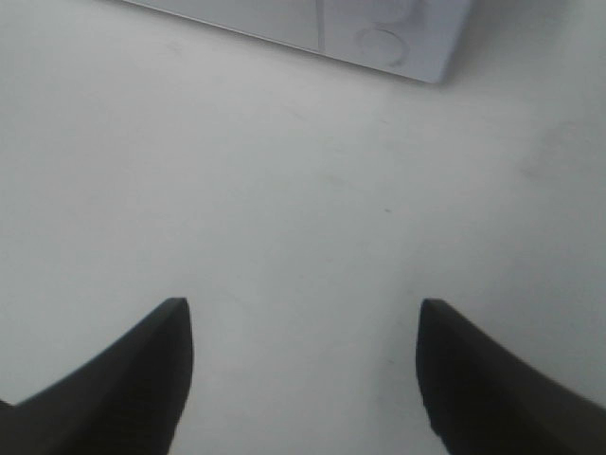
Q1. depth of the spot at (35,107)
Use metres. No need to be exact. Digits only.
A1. 0.41

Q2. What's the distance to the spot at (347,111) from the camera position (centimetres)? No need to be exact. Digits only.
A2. 38

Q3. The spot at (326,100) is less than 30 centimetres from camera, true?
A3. nope

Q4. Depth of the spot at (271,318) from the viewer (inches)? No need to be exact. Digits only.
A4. 13

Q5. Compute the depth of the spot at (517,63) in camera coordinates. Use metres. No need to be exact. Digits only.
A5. 0.37

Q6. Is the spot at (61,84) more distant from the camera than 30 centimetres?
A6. yep

